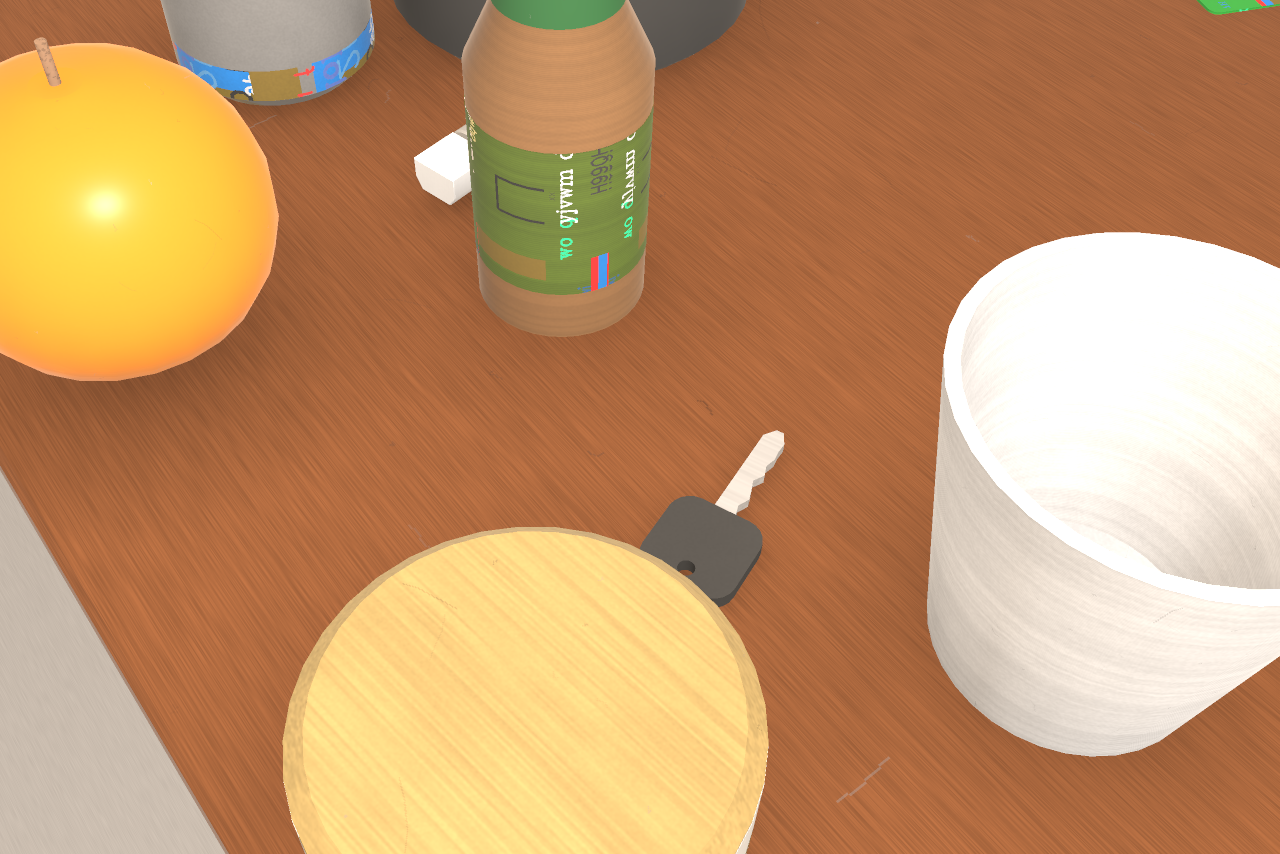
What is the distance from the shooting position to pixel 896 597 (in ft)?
0.939

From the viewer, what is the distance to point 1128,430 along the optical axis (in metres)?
0.277

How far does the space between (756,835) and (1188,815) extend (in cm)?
8.6

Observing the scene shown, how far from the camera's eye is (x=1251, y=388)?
0.257m

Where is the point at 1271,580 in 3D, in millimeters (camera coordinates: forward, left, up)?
(255, -124, -30)

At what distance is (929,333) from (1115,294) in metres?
0.084

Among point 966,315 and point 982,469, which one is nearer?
point 982,469

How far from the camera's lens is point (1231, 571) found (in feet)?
0.882

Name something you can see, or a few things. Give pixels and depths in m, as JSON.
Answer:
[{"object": "key", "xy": [716, 529], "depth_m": 0.292}]

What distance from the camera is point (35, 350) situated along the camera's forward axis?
28.3 cm

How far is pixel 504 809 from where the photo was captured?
0.705ft

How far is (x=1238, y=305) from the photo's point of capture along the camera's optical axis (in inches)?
9.89

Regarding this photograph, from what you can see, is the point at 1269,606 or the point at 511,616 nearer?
the point at 1269,606

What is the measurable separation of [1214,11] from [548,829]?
14.74 inches

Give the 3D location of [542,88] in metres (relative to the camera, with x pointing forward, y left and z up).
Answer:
(0.279, 0.021, 0.073)

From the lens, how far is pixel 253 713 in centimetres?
26.3

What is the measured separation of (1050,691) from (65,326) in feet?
0.701

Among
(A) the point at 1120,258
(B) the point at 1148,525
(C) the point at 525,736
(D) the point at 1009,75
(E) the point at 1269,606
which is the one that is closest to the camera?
(E) the point at 1269,606
